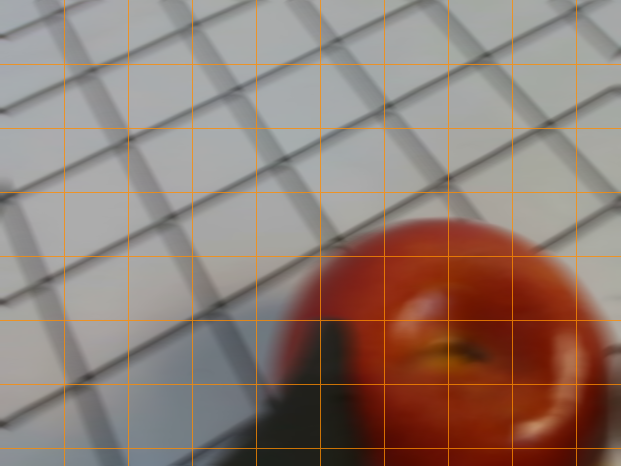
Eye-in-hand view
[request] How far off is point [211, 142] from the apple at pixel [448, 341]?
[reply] About 0.14 metres
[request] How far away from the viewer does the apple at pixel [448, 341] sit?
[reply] About 0.11 metres
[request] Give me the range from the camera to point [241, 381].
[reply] About 0.19 metres
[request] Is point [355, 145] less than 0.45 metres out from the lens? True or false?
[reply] True
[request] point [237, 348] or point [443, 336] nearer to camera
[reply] Point [443, 336]
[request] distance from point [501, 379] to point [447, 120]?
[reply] About 0.13 metres
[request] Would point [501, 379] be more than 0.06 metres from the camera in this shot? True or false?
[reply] True
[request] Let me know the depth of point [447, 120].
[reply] About 0.22 metres
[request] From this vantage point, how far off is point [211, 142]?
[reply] About 0.22 metres
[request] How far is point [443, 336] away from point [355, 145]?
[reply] About 0.12 metres
